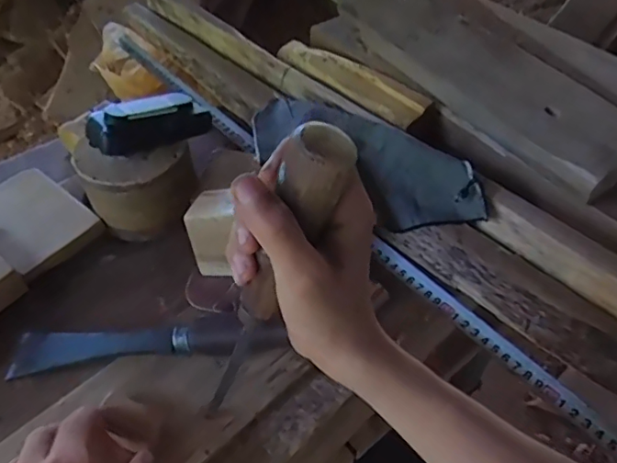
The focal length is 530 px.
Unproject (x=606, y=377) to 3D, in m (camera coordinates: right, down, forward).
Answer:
(0.225, 0.110, 0.398)

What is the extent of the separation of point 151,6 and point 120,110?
0.38 meters

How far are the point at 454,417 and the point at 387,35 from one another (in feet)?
1.49

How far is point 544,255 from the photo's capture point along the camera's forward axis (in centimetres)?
44.2

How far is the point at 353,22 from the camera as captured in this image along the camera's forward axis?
0.64 metres

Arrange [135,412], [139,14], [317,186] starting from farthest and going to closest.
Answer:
1. [139,14]
2. [135,412]
3. [317,186]

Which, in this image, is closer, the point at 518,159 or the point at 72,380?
the point at 72,380

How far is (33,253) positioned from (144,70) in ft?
1.07

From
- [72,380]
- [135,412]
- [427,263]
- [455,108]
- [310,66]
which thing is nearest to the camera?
[135,412]

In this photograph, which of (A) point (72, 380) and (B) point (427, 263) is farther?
(B) point (427, 263)

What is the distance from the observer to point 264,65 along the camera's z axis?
63.0 cm

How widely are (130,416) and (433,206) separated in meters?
0.30

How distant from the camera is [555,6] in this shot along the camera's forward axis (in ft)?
6.71

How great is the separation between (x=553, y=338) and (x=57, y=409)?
375mm

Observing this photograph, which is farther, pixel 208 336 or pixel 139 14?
pixel 139 14

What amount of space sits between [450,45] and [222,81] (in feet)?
0.88

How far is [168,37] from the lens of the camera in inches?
27.32

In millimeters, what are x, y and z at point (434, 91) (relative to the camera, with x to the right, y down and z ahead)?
(137, -152, 572)

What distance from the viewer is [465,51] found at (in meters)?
0.57

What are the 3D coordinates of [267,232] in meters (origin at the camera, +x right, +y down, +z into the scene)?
(-0.017, 0.001, 0.217)

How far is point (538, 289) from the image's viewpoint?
0.43 meters

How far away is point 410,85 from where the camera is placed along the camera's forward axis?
59.4cm

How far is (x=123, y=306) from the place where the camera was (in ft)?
1.48
